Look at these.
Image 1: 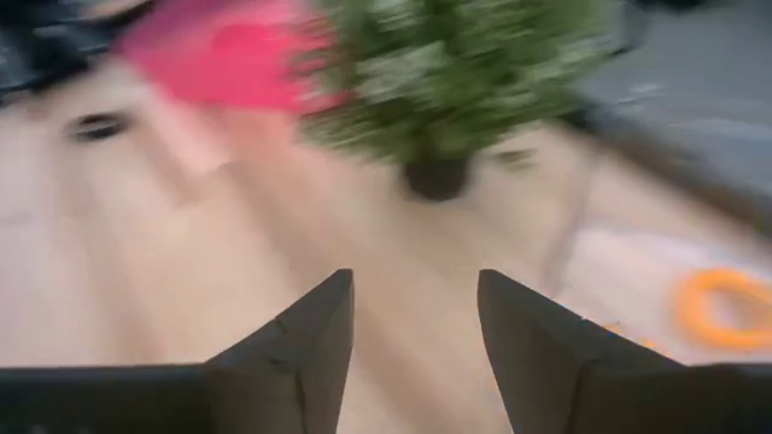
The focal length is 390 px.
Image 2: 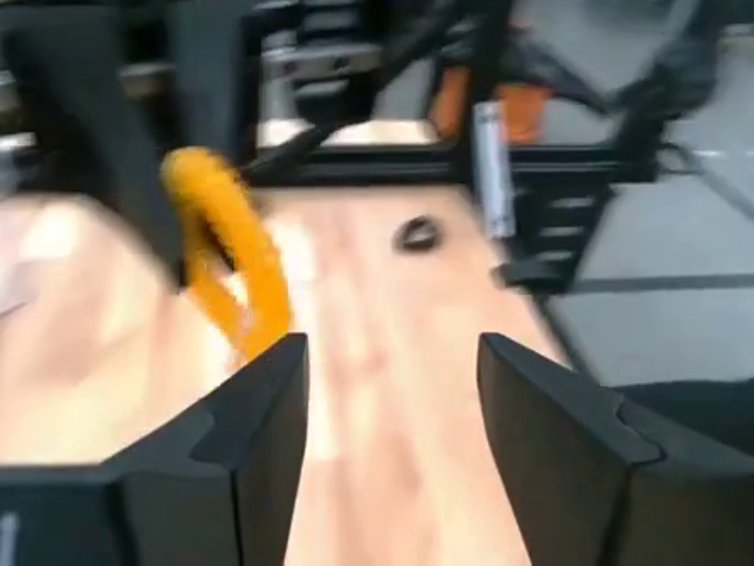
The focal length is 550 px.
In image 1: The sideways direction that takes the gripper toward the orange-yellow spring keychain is right.
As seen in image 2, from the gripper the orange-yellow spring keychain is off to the left.
